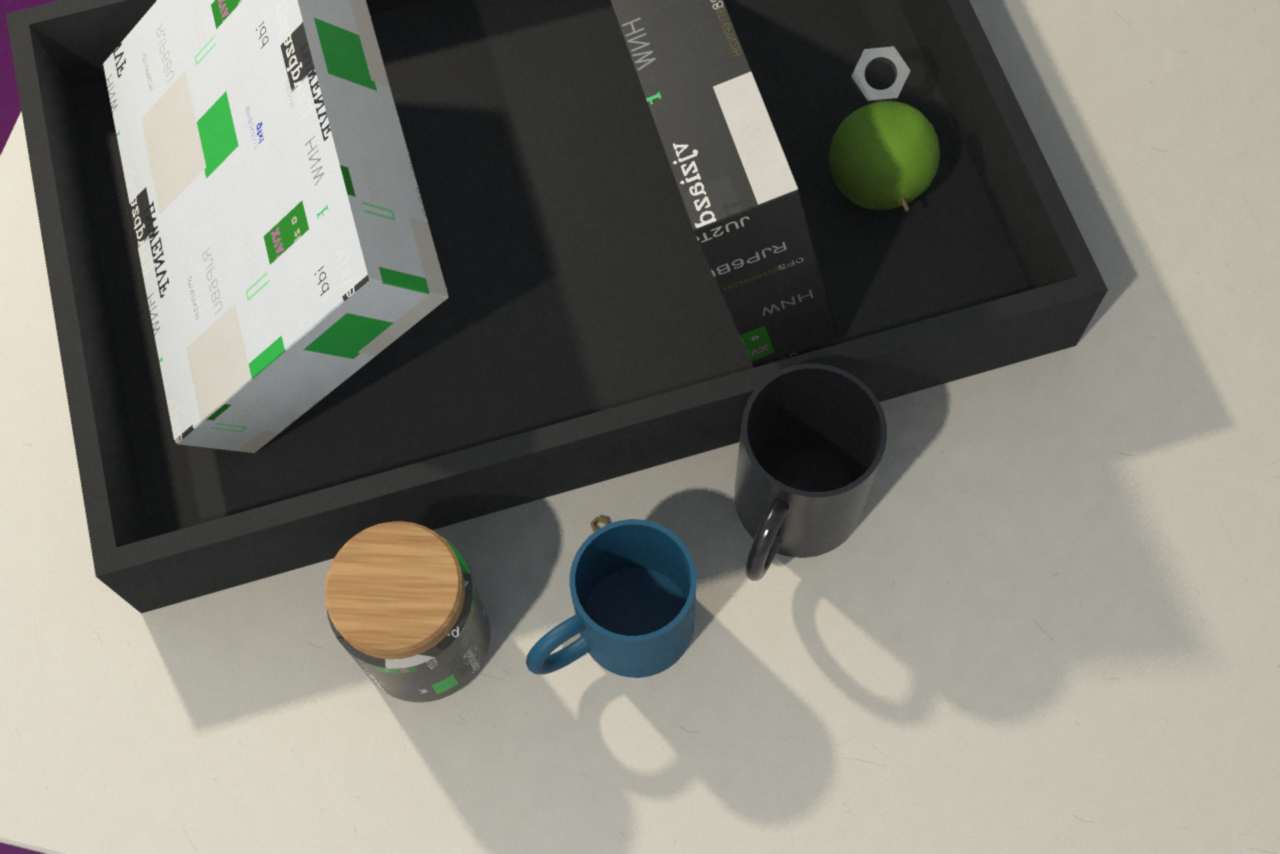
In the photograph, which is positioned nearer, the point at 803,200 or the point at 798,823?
the point at 798,823

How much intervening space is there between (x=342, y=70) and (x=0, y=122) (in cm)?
117.7

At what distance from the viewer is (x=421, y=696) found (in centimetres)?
83.6

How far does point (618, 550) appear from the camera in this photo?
84.5 cm

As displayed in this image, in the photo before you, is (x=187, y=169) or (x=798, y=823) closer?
(x=798, y=823)

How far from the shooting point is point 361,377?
93.5 cm

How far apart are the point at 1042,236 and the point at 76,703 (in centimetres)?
64.1

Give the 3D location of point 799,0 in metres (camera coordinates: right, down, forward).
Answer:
(0.113, -0.301, 1.041)

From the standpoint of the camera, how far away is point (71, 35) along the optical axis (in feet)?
3.21

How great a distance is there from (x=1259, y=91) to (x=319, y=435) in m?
0.67

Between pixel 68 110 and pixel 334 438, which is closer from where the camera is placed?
pixel 334 438

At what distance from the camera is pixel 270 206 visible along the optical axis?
837 mm

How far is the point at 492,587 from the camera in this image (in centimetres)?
88.2

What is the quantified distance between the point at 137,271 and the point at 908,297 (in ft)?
1.65

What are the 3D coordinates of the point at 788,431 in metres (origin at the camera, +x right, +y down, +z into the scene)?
(0.091, 0.003, 0.899)

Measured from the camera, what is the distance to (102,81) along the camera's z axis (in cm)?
102.6

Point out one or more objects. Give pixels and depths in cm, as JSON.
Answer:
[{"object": "box", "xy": [267, 207], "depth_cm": 83.9}]

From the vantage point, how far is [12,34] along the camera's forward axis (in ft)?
3.13
